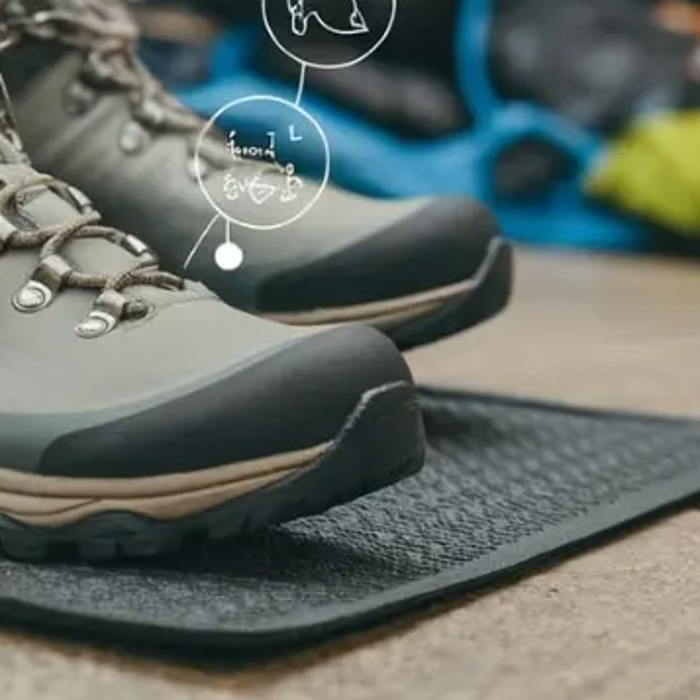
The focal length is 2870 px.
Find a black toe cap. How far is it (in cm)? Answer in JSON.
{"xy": [242, 410], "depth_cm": 98.0}
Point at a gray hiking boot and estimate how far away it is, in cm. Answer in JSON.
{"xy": [6, 336], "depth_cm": 103.1}
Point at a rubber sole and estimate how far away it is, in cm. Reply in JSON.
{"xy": [95, 534], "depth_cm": 99.2}
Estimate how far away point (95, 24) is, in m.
1.186
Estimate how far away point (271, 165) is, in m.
1.133
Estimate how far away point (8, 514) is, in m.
1.006
